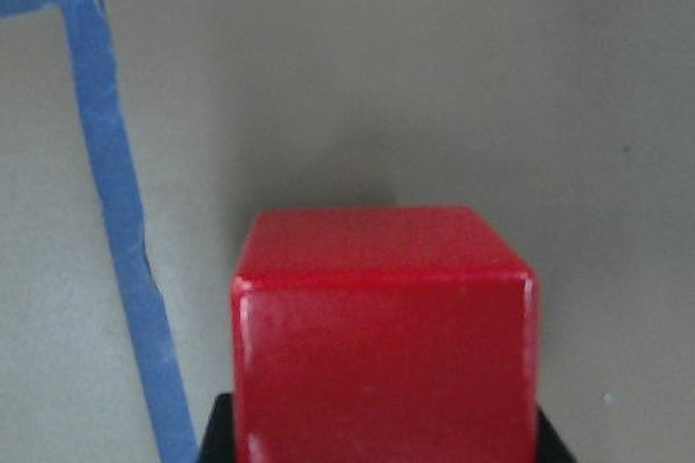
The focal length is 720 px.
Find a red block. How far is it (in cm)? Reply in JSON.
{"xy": [386, 318], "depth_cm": 11.4}
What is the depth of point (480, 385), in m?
0.116
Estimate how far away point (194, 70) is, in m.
0.167
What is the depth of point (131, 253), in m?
0.172
